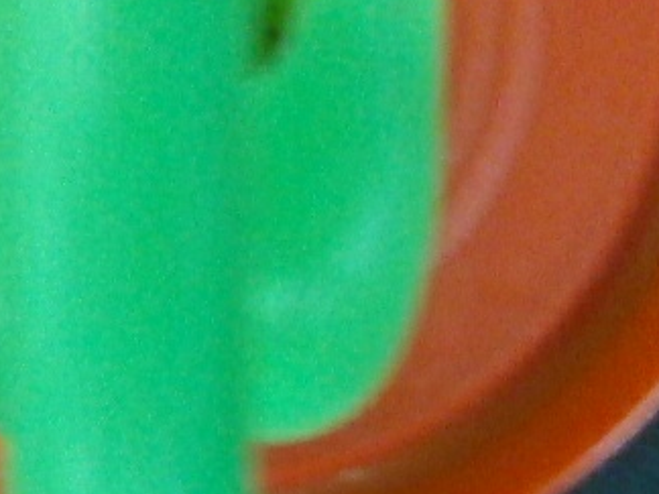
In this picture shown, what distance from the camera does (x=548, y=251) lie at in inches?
7.94

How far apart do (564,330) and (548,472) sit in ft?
0.08

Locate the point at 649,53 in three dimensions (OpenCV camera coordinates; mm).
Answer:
(50, -30, 203)

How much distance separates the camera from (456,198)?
0.20 m

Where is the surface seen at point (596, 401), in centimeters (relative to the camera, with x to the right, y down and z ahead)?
(4.0, 2.3, 18.8)

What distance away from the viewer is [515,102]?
20.5cm

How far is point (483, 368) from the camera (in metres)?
0.20

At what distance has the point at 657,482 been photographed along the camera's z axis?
0.670 ft

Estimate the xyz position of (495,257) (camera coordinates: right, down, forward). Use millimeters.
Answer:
(27, 2, 202)

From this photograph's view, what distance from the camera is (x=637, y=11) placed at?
20.4 cm

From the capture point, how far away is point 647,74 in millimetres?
203

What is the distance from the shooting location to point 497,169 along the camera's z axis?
20.4 cm

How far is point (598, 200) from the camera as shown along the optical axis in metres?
0.20
